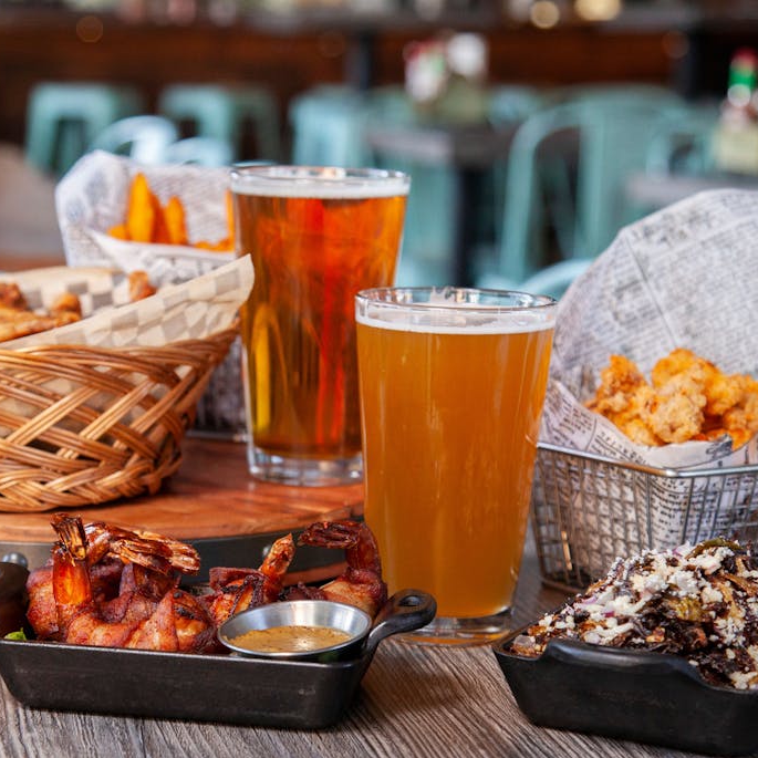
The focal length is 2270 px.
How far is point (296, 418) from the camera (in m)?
1.112
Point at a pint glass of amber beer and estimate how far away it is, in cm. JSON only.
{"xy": [452, 445], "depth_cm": 96.4}
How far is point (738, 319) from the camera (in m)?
1.104
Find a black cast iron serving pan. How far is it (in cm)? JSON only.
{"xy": [172, 671], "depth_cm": 89.4}
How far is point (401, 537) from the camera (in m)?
0.984
